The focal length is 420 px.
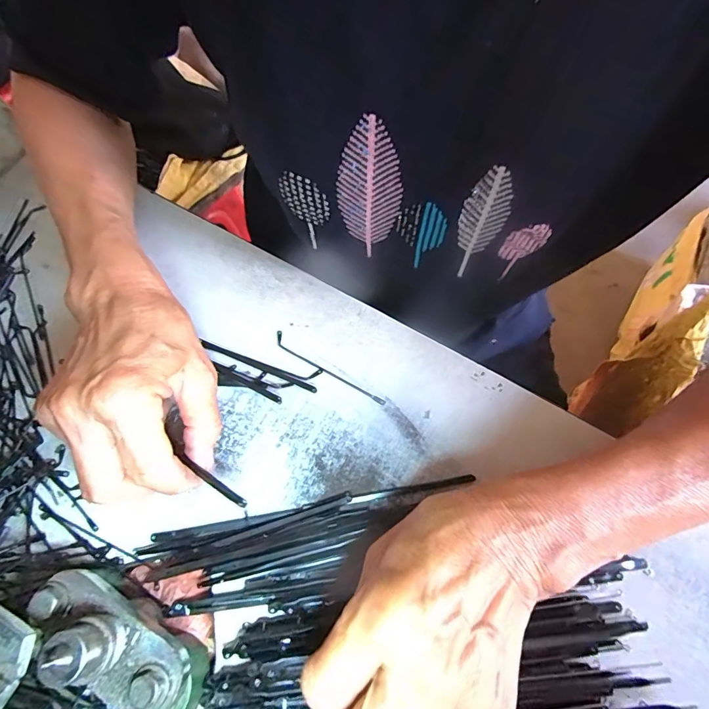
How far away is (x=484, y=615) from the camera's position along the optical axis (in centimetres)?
16.3

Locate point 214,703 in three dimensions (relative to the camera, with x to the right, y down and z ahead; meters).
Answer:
(-0.067, 0.167, 0.200)

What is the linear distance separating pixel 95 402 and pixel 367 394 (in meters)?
0.148

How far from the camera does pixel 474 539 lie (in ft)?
0.580

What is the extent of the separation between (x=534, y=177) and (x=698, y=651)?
0.249 m

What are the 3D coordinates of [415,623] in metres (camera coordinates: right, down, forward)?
(0.022, 0.097, 0.150)

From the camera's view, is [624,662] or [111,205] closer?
[624,662]

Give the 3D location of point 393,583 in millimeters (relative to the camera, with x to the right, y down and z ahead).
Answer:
(15, 88, 159)

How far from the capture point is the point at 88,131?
271 mm

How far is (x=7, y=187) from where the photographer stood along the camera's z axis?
13.71 inches

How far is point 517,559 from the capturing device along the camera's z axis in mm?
179

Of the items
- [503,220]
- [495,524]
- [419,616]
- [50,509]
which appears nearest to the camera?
[419,616]

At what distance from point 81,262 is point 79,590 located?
171 mm

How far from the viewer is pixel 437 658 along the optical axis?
146mm

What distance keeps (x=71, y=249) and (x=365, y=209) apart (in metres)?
0.174

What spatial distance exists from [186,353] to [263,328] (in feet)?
0.227

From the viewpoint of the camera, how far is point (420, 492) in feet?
0.798

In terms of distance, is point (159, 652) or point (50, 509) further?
point (50, 509)

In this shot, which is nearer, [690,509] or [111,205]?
[690,509]

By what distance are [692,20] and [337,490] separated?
25.2 cm

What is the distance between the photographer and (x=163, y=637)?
188 millimetres

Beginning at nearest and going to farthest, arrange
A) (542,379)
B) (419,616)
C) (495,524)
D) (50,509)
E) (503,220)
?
(419,616) → (495,524) → (503,220) → (50,509) → (542,379)

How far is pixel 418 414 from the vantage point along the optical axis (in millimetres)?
262
